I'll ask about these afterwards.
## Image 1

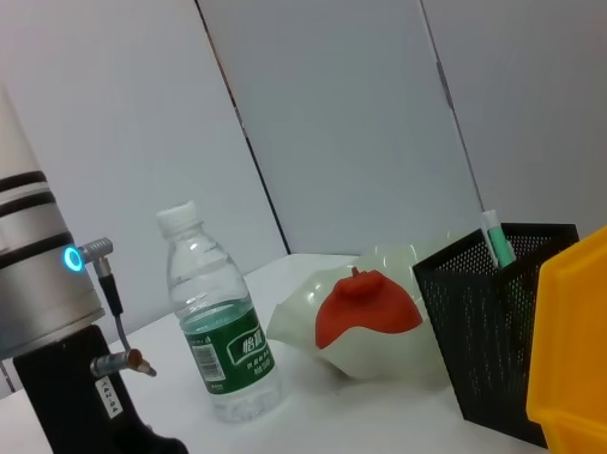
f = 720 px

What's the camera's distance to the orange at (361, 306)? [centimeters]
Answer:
58.9
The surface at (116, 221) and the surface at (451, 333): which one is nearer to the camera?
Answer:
surface at (451, 333)
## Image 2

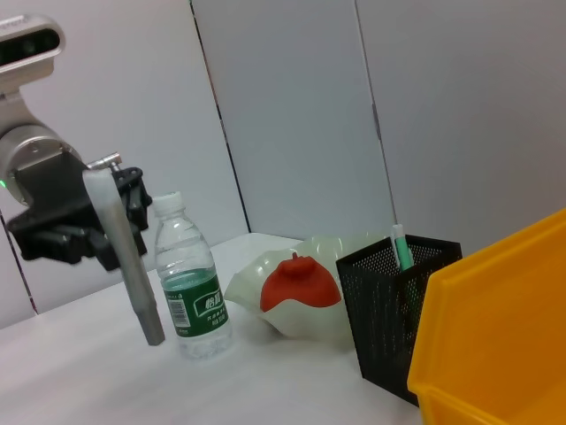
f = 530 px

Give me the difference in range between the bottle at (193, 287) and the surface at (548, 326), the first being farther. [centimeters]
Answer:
15.9
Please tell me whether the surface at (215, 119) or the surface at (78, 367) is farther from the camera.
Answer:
surface at (215, 119)
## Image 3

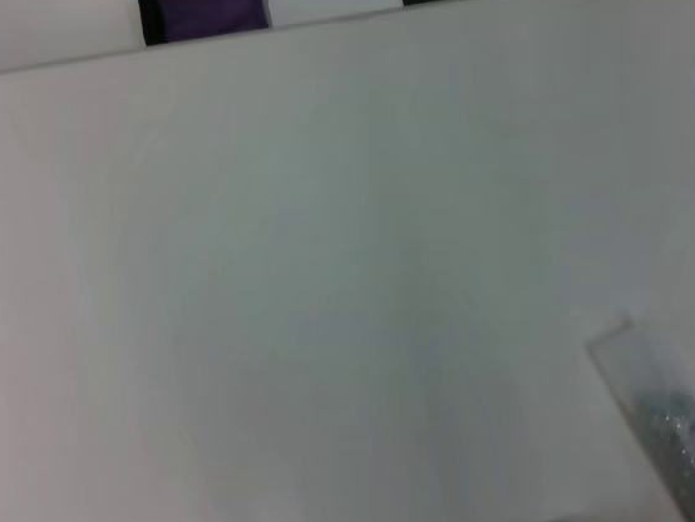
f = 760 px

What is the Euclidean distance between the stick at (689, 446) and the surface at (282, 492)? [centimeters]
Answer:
9.5
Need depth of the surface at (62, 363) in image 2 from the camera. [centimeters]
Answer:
65.3
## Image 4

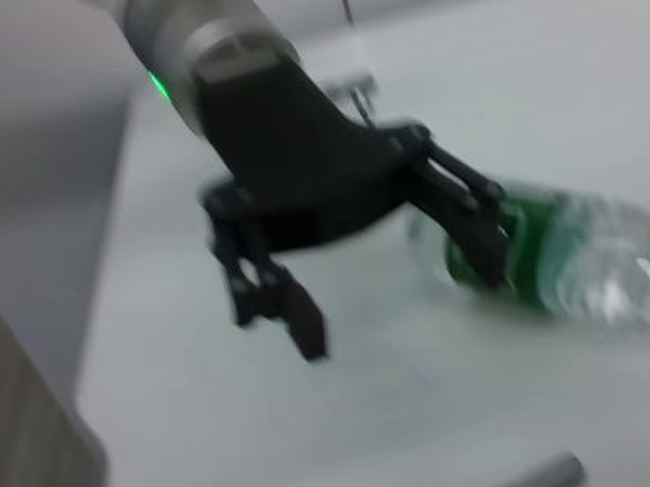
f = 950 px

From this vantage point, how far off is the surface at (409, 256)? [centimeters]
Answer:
53.7
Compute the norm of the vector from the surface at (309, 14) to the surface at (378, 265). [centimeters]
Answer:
37.0
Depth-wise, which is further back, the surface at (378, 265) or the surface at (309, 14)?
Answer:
surface at (309, 14)
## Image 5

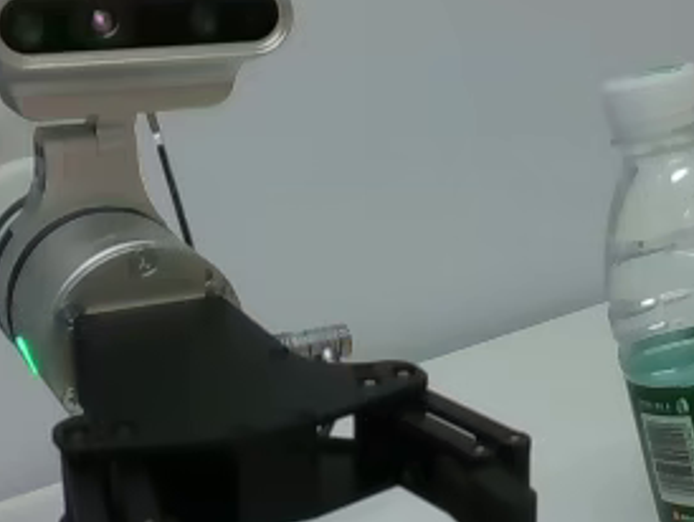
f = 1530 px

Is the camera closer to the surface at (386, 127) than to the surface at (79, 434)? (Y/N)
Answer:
N
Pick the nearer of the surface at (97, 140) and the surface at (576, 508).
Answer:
surface at (97, 140)
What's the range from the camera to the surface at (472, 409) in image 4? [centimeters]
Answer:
43.0
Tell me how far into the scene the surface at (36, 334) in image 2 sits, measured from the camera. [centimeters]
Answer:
77.9
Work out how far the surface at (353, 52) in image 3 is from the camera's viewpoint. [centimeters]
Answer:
17.5
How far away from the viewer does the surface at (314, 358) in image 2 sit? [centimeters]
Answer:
52.2
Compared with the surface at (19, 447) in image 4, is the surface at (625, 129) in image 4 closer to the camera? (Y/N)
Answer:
Y
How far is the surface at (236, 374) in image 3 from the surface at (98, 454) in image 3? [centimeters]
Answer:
3.3
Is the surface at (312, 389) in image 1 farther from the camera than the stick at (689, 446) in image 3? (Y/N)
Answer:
Y
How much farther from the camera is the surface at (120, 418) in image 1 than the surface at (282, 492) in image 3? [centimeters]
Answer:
22.9
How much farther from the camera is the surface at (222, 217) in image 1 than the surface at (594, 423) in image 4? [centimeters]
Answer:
62.4
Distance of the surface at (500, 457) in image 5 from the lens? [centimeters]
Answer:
38.3
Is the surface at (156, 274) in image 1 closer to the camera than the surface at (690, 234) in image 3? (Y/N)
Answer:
N
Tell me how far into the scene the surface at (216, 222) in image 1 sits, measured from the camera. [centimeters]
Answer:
102.5
